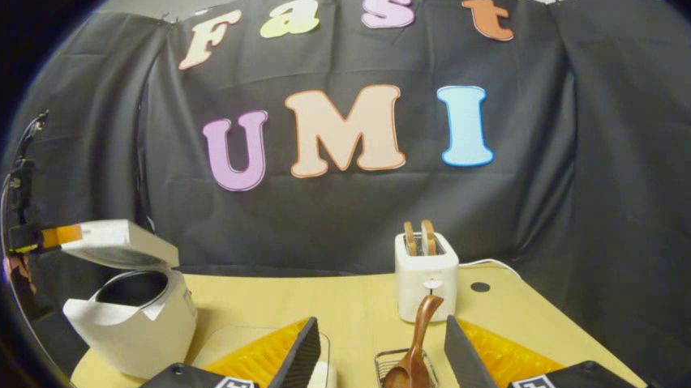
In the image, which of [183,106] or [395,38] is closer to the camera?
[395,38]

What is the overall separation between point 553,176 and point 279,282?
97.7cm

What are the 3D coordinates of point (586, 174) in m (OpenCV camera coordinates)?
(0.827, -0.107, 0.618)

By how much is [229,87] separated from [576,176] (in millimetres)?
1331

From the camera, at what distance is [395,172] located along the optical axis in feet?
2.642

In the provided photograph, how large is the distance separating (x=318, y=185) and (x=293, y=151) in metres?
0.153

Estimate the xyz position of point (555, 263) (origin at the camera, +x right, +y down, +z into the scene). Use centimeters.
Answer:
(77.4, 28.2, 70.7)

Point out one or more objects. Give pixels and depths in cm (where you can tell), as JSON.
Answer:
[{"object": "rice cooker", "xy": [130, 308]}, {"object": "wooden spoon", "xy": [415, 349], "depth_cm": 27.1}]

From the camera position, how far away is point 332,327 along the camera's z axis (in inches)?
19.25

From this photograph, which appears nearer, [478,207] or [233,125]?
[478,207]

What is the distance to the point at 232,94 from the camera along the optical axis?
0.840 metres

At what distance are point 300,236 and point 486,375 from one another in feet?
2.708

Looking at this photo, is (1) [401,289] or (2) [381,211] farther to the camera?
(2) [381,211]

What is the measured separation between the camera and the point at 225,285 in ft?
2.268

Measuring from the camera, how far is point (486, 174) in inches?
29.38

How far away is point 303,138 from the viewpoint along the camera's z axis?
32.21 inches

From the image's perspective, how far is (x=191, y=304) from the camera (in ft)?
1.476

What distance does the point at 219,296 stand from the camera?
61.9 cm
